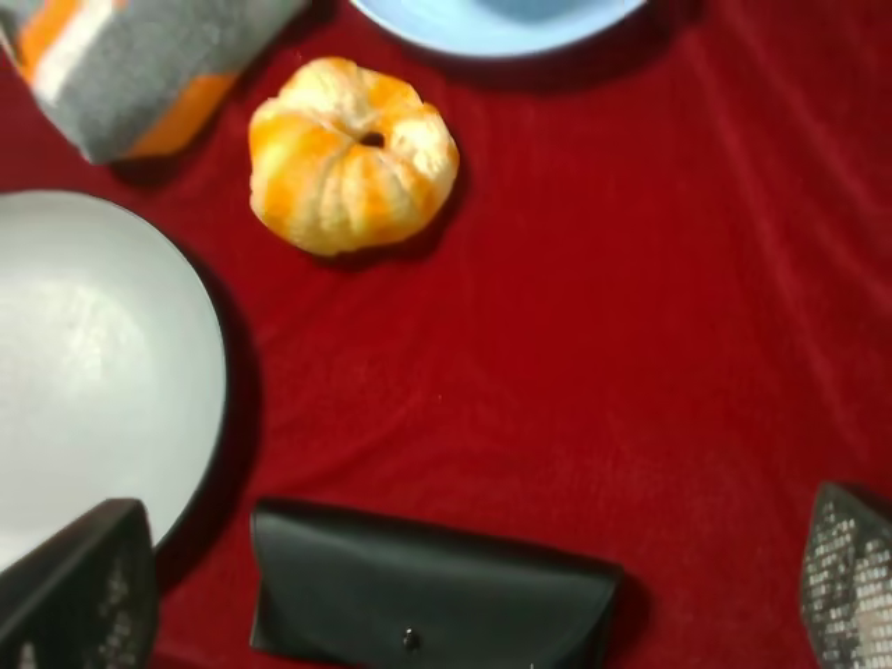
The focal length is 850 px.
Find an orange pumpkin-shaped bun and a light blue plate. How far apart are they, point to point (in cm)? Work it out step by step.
Orange pumpkin-shaped bun: at (356, 155), depth: about 42.6 cm
Light blue plate: at (488, 21), depth: about 46.7 cm
Gap across the image: about 10.6 cm
Depth gap = 46.7 - 42.6 = 4.1 cm
Total distance = sqrt(gap across the image^2 + depth gap^2) = sqrt(10.6^2 + 4.1^2) = 11.4 cm
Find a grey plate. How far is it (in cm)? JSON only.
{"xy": [84, 378], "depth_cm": 45.8}
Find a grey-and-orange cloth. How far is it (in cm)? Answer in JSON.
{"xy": [133, 63], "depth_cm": 44.5}
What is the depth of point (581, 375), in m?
0.43
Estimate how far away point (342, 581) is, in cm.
39.1
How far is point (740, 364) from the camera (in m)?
0.42
